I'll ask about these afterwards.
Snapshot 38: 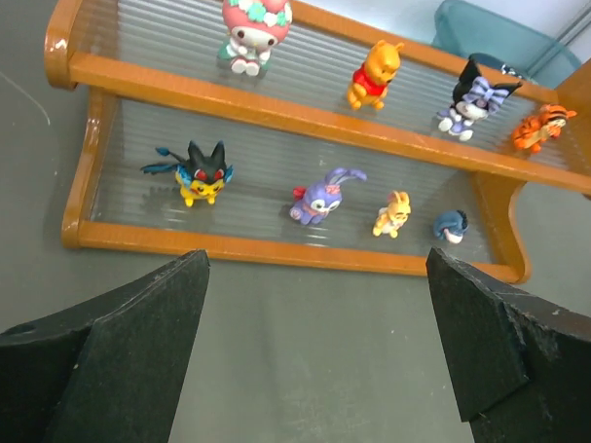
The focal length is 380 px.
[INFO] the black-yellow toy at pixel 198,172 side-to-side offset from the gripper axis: left by 4 inches
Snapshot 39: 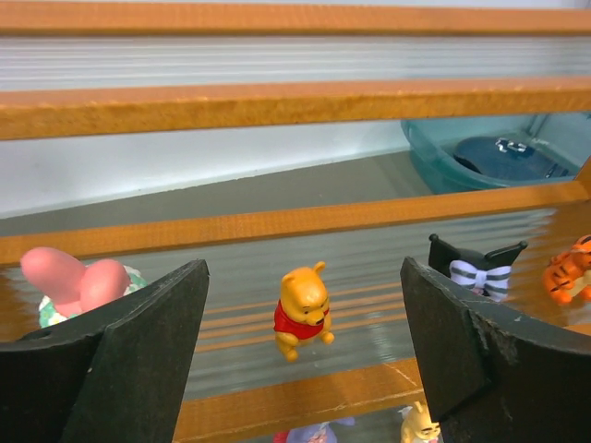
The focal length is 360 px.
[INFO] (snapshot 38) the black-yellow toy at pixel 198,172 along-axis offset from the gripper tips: 6 inches
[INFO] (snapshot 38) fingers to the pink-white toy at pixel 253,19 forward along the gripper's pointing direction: 6 inches
